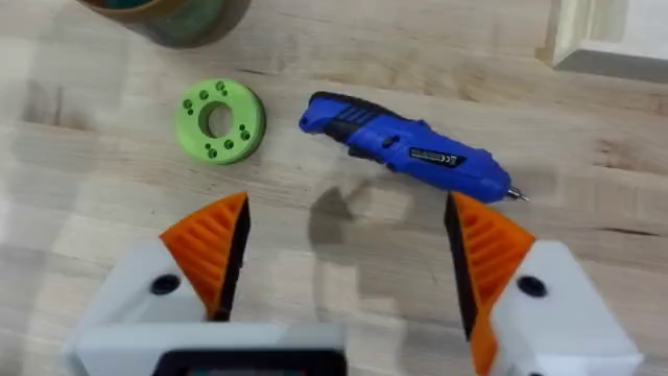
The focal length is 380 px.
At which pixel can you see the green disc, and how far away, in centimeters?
(218, 119), 40.3 centimeters

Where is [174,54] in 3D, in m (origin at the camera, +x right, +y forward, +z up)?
(-0.177, 0.414, 0.138)

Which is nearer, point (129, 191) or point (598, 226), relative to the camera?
point (598, 226)

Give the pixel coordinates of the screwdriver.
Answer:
(406, 155)

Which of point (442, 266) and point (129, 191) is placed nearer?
point (442, 266)

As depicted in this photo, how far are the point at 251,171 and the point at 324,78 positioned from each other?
0.12 metres

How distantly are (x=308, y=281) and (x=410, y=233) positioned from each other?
11.5 cm

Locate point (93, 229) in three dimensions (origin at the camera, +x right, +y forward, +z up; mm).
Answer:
(-267, 415, -51)

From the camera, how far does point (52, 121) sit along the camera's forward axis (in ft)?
1.39

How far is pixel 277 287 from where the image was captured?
0.39m

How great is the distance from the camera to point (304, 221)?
1.293 ft

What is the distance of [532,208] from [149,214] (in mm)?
394

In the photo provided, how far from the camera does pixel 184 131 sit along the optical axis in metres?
0.39

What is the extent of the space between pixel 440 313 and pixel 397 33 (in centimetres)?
28.6

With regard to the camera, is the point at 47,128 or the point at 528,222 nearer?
the point at 528,222

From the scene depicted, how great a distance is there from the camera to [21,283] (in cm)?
42.1

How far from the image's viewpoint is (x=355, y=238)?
389 millimetres

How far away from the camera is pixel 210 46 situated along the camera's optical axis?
0.41m

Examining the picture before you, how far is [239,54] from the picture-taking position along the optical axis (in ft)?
1.33
